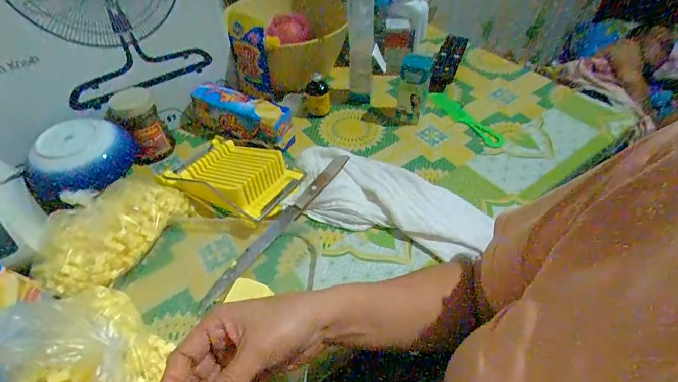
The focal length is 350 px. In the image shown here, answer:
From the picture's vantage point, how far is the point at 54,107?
0.500 metres

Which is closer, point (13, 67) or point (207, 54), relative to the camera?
point (13, 67)

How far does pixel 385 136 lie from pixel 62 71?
0.483 metres

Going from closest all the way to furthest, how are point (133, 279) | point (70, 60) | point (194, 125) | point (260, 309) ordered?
point (260, 309), point (133, 279), point (70, 60), point (194, 125)

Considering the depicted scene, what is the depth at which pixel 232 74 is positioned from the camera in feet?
2.037

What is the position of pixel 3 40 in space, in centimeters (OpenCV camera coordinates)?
(-41.7, -18.8, 43.9)

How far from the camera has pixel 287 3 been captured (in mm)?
761

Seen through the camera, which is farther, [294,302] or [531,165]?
[531,165]

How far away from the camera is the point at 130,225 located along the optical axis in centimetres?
41.1

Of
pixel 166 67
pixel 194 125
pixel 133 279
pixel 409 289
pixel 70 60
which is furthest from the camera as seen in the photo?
pixel 194 125

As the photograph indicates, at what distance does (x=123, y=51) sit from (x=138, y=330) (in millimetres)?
401

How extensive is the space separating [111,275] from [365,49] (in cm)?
54.4

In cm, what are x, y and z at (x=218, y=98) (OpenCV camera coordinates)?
(-19.5, -15.0, 57.3)

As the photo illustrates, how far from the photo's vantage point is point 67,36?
47.0cm

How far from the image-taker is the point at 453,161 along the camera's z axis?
1.826 feet

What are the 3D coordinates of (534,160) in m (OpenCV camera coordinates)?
(0.311, -0.048, 0.560)

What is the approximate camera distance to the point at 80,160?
478 millimetres

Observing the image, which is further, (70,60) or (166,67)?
(166,67)

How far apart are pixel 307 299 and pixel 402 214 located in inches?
8.20

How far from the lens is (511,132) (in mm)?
599

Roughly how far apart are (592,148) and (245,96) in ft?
1.877

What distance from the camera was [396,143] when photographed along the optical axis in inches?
23.51

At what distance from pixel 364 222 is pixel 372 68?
0.363 meters
